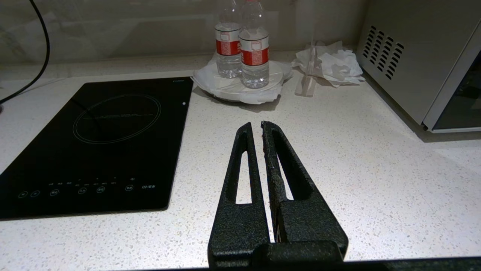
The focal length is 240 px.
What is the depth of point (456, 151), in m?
0.45
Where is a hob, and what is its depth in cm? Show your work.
Position in the image: (97, 146)
Endpoints: (19, 153), (181, 142)
Size in pixels = sqrt((181 - 19)^2 + (153 - 142)^2) = 162 px
True size ≈ 32.1 cm
Distance from the camera = focal length * true size / size in pixels = 240 * 32.1 / 162 = 47.6 cm
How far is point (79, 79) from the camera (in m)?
0.71
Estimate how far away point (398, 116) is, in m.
0.54
